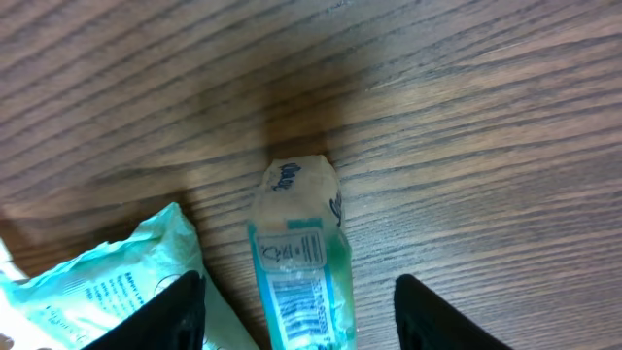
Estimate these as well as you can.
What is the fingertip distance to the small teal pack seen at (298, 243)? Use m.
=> Close to 0.021 m.
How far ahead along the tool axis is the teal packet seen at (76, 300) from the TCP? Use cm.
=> Something like 1.2 cm.
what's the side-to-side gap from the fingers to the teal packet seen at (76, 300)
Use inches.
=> From here, 3.3 in left.
